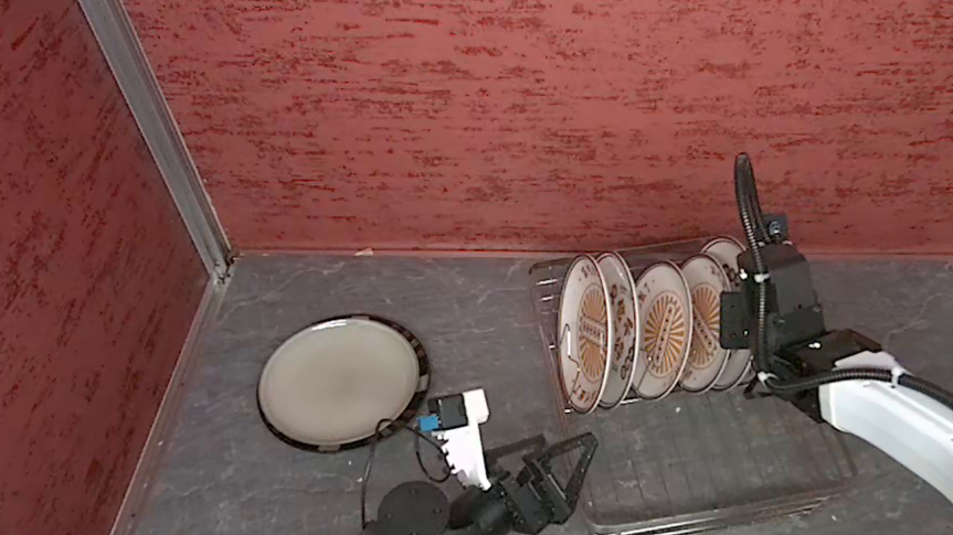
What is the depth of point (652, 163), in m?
1.144
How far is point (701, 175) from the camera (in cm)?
116.5
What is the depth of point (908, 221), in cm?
123.5
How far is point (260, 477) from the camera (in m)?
1.000
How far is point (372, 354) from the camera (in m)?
1.095
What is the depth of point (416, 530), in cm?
62.6
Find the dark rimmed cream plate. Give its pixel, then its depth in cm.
(336, 383), 106.2 cm
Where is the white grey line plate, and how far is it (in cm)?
(336, 382), 106.3 cm
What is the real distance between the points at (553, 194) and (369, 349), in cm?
35.1
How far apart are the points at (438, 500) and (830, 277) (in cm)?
81.4
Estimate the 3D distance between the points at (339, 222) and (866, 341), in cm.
83.9
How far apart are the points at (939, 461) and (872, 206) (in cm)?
71.9
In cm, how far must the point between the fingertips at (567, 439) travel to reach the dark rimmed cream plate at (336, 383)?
40.7
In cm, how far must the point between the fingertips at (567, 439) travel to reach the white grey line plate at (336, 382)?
40.8
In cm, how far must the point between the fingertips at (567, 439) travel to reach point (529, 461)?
10.3
